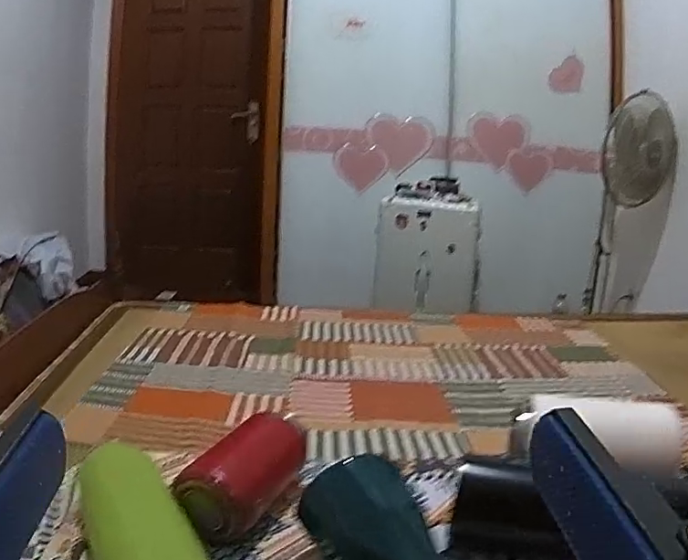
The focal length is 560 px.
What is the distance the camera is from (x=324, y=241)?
2342 millimetres

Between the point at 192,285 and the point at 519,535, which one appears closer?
the point at 519,535

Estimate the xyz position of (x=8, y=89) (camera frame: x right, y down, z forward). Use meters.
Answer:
(-1.268, -0.720, 1.773)

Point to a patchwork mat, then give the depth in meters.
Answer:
(353, 376), 1.117 meters

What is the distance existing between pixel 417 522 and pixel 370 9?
87.08 inches

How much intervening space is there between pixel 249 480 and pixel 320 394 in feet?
2.203

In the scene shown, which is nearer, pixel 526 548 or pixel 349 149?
pixel 526 548

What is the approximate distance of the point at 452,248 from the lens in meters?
1.963

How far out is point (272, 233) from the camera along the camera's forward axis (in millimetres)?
2290

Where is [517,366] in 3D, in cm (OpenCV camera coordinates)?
(38.9, 19.5, 120.6)

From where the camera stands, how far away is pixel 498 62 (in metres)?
2.202

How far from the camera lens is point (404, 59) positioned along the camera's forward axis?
2.188 meters

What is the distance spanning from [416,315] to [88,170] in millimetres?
2079

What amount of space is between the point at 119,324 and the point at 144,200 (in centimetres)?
167.4

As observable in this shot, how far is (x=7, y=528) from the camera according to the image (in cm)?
7.7

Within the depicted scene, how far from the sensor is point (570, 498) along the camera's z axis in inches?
3.76

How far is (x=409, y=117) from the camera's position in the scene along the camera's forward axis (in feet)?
7.361

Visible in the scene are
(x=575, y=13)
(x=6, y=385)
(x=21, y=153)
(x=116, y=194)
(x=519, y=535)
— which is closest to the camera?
(x=519, y=535)
